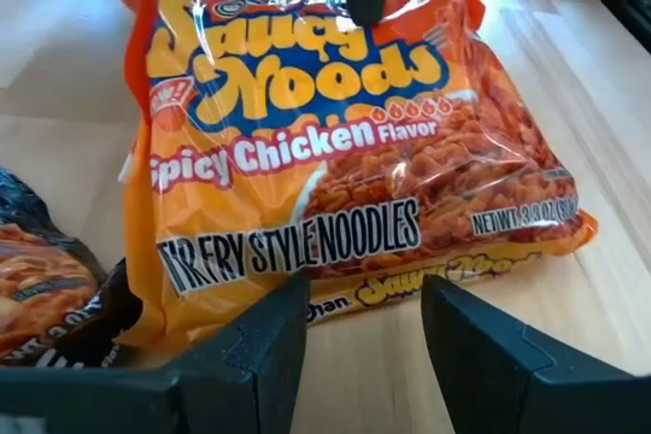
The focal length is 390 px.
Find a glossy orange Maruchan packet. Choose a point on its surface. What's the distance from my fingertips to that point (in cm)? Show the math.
Where the fingertips would meet: pixel (362, 289), depth ≈ 11.0 cm
Glossy orange Maruchan packet: pixel (342, 158), depth ≈ 10.0 cm
Forward = object depth − fingertip depth = 10.0 − 11.0 = -1.0 cm
Right of the fingertips ≈ -0.6 cm
Down from the fingertips ≈ -3.5 cm
Straight-line distance = √(forward² + right² + down²) = √((-1.0)² + (-0.6)² + (-3.5)²) = 3.7 cm
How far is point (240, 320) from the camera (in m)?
0.076
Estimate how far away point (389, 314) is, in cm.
10.7
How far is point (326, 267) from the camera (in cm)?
10.1
